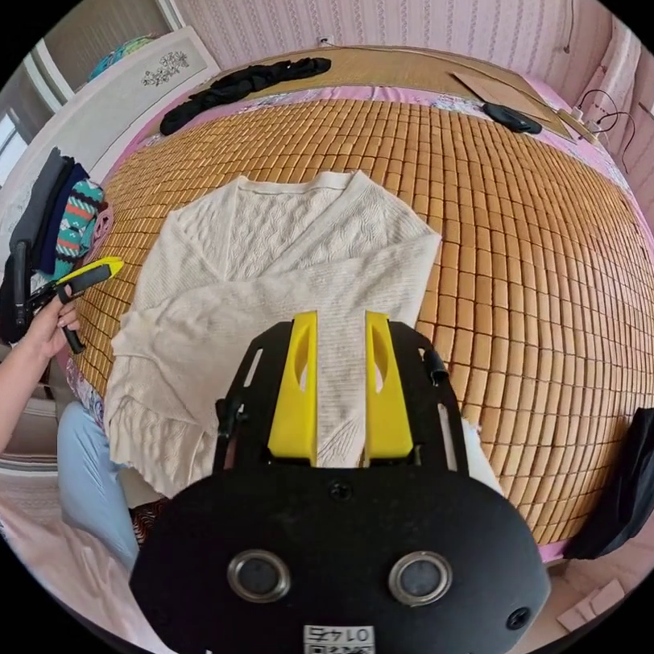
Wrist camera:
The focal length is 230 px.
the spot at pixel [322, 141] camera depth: 33 centimeters.
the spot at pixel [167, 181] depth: 40 centimeters.
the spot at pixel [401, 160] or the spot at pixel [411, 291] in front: The spot at pixel [411, 291].
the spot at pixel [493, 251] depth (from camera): 22 centimeters.
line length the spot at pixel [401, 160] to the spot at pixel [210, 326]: 37 centimeters.
